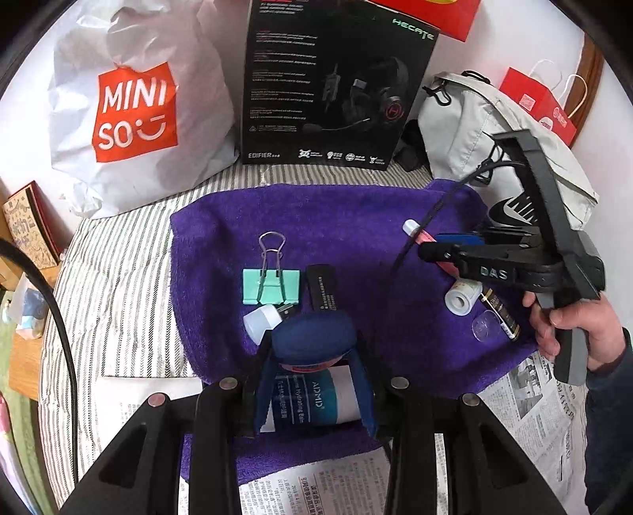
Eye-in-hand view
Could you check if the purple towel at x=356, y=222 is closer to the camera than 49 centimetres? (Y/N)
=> Y
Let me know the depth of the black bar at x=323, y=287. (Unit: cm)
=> around 18.4 centimetres
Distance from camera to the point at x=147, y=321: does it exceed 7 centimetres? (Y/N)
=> Y
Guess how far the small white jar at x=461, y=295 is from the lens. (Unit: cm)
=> around 18.6 centimetres
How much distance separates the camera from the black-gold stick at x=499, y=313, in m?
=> around 0.199 metres
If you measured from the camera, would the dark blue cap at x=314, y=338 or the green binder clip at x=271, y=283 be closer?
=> the dark blue cap
